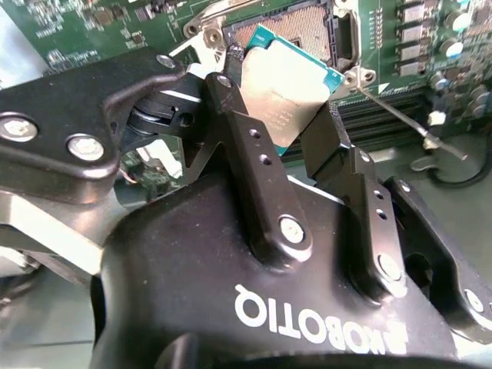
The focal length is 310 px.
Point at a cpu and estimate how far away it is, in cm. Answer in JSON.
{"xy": [287, 83], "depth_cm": 12.8}
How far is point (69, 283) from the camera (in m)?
0.237
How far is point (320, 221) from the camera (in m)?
0.077
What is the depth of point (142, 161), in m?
0.245
